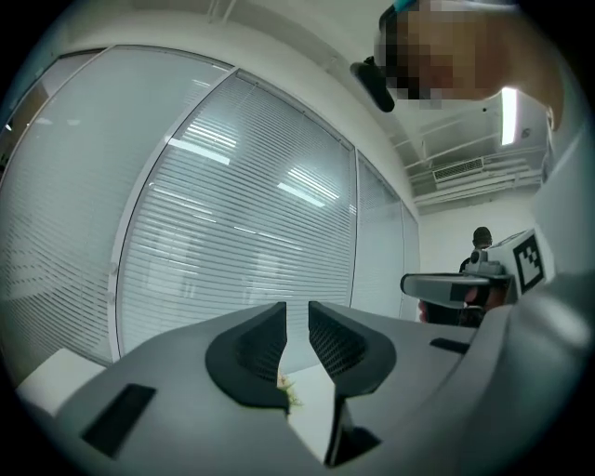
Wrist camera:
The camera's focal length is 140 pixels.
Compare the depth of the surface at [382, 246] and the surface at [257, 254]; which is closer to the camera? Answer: The surface at [257, 254]
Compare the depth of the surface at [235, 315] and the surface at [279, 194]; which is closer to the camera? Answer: The surface at [235, 315]
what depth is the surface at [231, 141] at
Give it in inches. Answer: 19.2 inches
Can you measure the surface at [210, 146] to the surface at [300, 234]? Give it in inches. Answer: 20.9 inches
